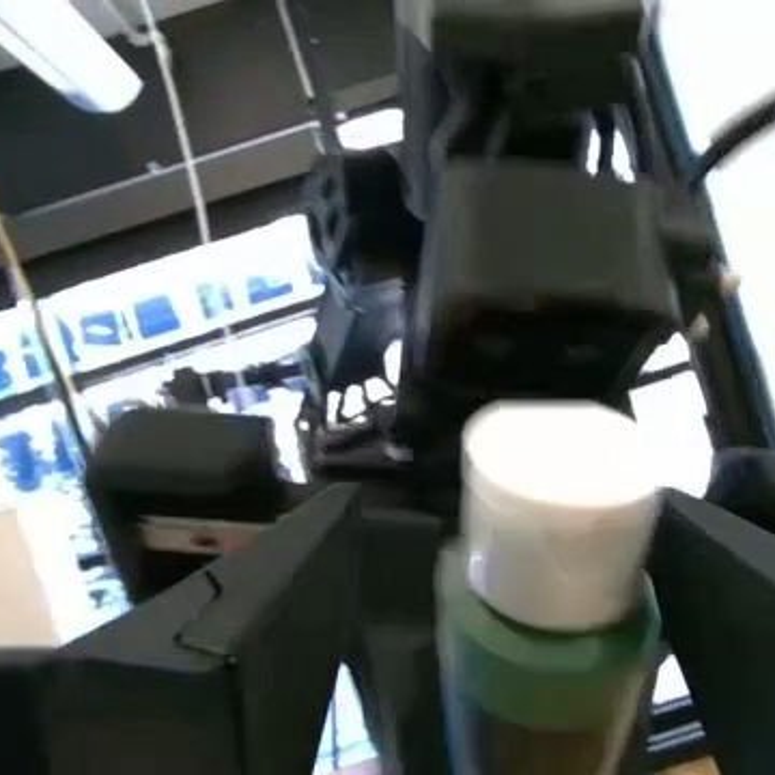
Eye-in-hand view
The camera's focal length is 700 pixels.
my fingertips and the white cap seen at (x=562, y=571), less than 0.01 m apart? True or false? False
